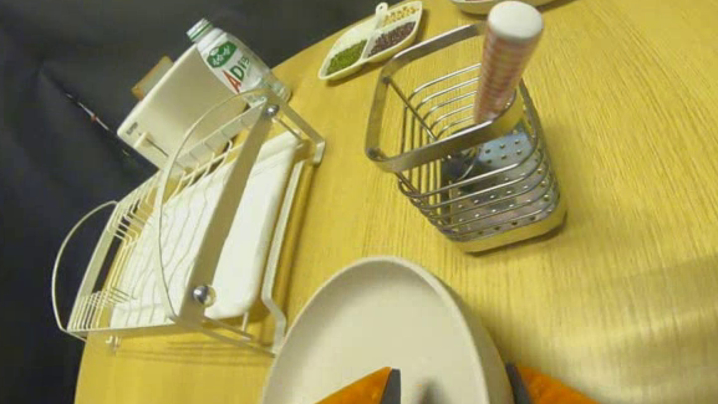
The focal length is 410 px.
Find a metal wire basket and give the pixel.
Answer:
(473, 160)

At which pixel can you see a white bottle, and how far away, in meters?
(230, 62), 0.513 meters

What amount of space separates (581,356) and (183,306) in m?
0.225

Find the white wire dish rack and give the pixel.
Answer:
[194, 236]

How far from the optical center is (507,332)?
0.590ft

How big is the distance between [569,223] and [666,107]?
0.381ft

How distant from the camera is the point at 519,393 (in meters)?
0.109

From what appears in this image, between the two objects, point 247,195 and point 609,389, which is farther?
point 247,195

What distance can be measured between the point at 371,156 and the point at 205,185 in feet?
1.309

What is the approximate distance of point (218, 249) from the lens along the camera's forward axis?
0.273 m

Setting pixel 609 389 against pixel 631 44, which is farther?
pixel 631 44

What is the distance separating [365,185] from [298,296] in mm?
115

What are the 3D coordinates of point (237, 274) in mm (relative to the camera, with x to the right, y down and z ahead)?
(-111, 71, 349)

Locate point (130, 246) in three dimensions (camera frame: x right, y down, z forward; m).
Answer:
(-0.401, 0.081, 0.619)

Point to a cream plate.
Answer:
(378, 335)

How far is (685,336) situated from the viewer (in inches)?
4.76

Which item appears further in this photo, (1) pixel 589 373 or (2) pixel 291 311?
(2) pixel 291 311

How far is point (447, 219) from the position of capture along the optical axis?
0.681 ft

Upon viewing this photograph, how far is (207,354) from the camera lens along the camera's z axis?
1.063 ft

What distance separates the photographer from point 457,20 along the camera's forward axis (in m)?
0.458

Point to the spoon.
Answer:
(505, 56)

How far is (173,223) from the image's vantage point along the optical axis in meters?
0.528
